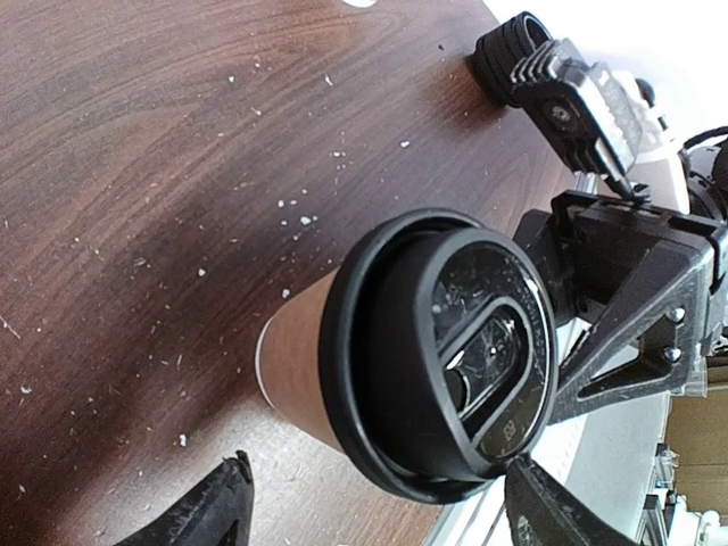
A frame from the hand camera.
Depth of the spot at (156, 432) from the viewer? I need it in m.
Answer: 0.130
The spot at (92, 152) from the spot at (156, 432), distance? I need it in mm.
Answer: 123
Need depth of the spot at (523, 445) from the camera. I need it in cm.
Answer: 9.3
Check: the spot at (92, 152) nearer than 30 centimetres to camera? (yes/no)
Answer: yes
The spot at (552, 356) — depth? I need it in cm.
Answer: 10.9
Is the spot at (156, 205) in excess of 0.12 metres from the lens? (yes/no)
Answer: yes
